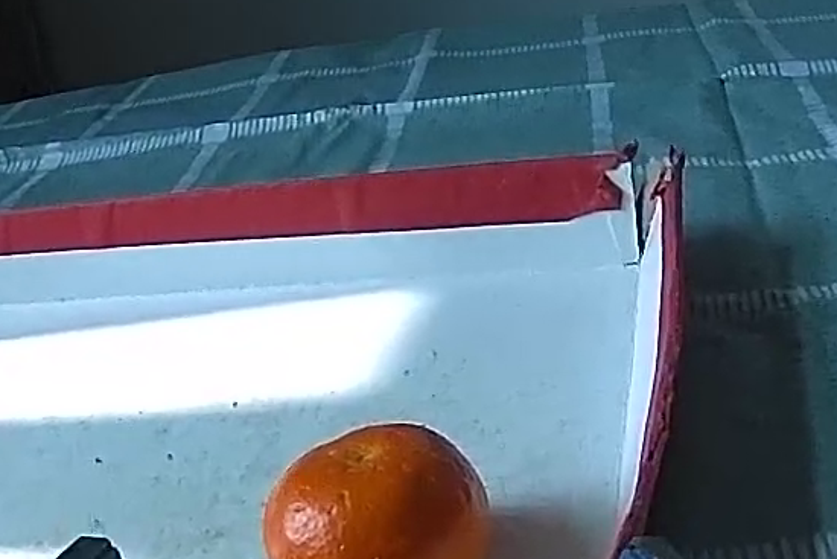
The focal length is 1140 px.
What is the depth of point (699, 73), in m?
0.503
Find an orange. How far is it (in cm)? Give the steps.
Position in the image: (379, 520)
Endpoints: (263, 521), (488, 515)
Size in the image = sqrt((488 - 263)^2 + (521 - 515)^2) = 225 px
True size ≈ 4.3 cm
Distance = focal length * true size / size in the image = 1140 * 4.3 / 225 = 21.8 cm
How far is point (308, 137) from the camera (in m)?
0.513
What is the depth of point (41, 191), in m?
0.523
